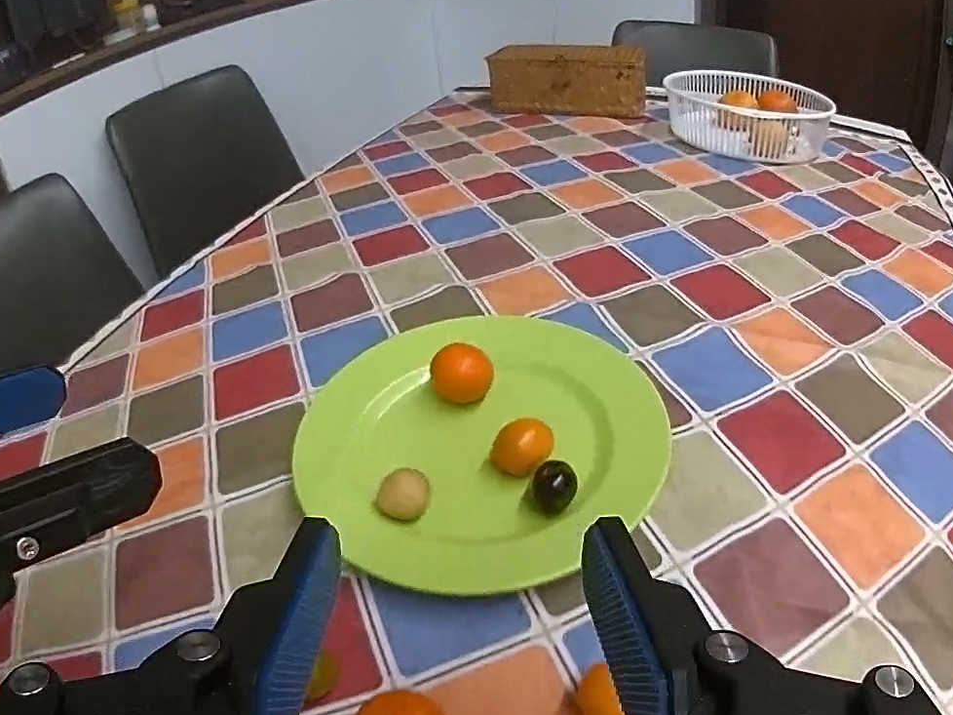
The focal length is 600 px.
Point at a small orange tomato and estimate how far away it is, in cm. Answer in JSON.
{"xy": [460, 368], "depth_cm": 36.8}
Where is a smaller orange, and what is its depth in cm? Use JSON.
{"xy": [525, 443], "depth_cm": 32.2}
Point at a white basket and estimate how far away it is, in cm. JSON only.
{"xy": [708, 126], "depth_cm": 71.0}
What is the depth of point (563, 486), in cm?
29.8
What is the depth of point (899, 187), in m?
0.618
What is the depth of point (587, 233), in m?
0.560
